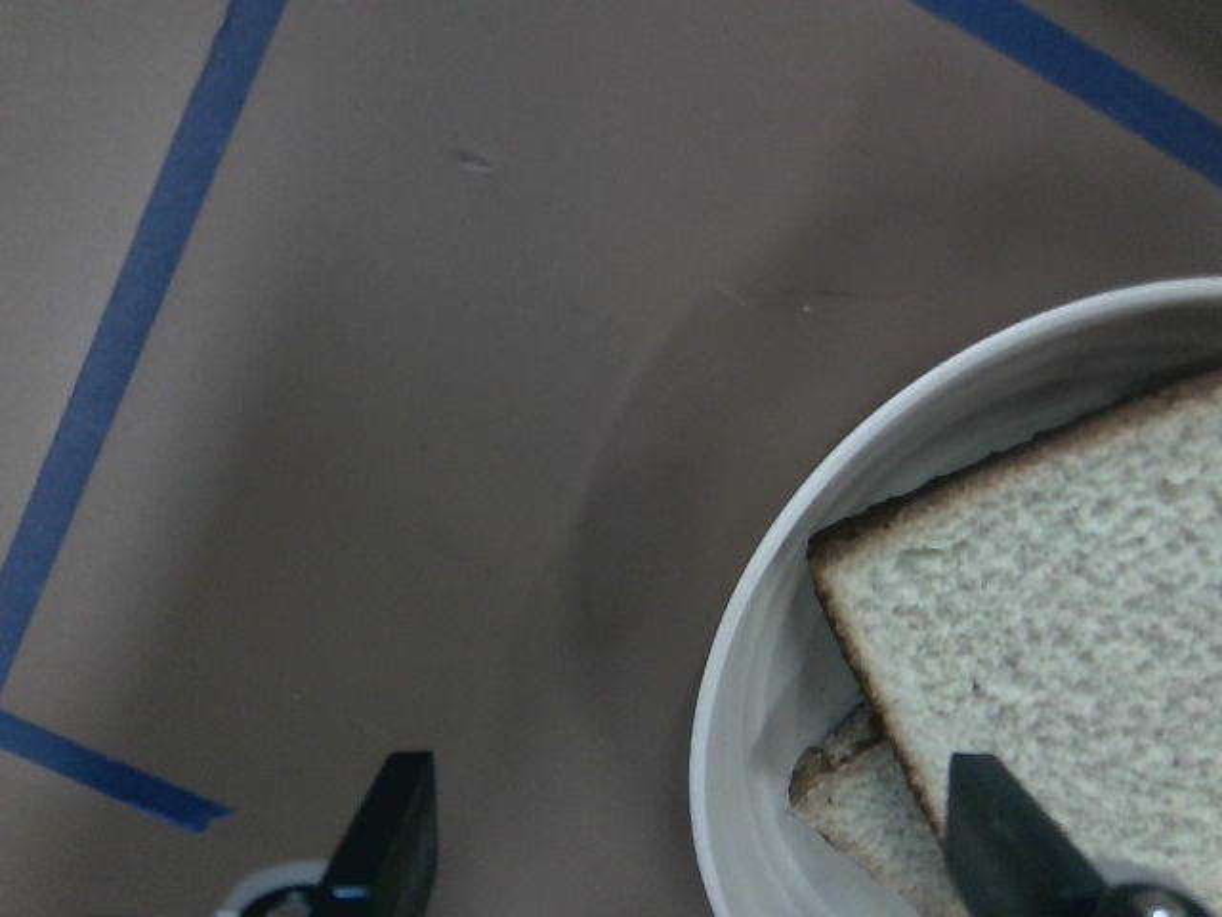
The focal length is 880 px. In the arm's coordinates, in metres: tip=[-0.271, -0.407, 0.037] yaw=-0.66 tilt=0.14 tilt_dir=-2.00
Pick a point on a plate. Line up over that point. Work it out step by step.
Plate: at (778, 686)
Where the gripper would land: (663, 664)
Gap right in the image ≈ 0.026 m
Gap up in the image ≈ -0.004 m
Image right, in the arm's axes = (cos(yaw), sin(yaw)) = (cos(-0.66), sin(-0.66)) = (0.790, -0.613)
Image up, in the arm's axes = (-sin(yaw), cos(yaw)) = (0.613, 0.790)
Move = gap right × image right + gap up × image up = 0.026 × (0.790, -0.613) + (-0.004) × (0.613, 0.790) = (0.018, -0.019) m
Target = tip + move = (-0.271, -0.407) + (0.018, -0.019) = (-0.253, -0.426) m
Distance to move = √(0.018² + (-0.019)²) = 0.026 m
Lined up to begin with (within 0.02 m)? 0.026 ≥ 0.02, so no
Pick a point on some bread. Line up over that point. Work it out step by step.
Bread: at (1024, 610)
Where the gripper would land: (663, 664)
Gap right in the image ≈ 0.070 m
Gap up in the image ≈ 0.023 m
Image right, in the arm's axes = (cos(yaw), sin(yaw)) = (cos(-0.66), sin(-0.66)) = (0.790, -0.613)
Image up, in the arm's axes = (-sin(yaw), cos(yaw)) = (0.613, 0.790)
Move = gap right × image right + gap up × image up = 0.070 × (0.790, -0.613) + 0.023 × (0.613, 0.790) = (0.069, -0.025) m
Target = tip + move = (-0.271, -0.407) + (0.069, -0.025) = (-0.202, -0.432) m
Distance to move = √(0.069² + (-0.025)²) = 0.073 m
Lined up to begin with (within 0.02 m)? 0.073 ≥ 0.02, so no
